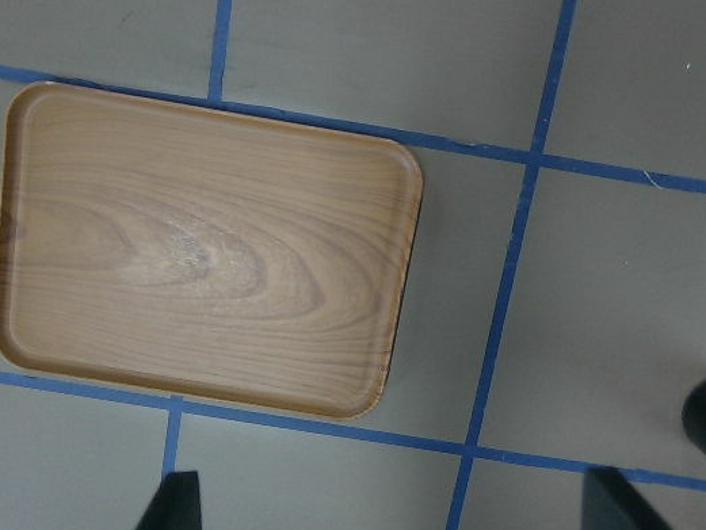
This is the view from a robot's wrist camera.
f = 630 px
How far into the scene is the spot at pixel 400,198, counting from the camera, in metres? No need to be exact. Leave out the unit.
0.48
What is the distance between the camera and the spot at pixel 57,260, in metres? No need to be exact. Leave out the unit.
0.48
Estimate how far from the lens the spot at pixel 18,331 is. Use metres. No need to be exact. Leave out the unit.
0.49
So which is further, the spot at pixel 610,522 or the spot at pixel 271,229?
spot at pixel 271,229
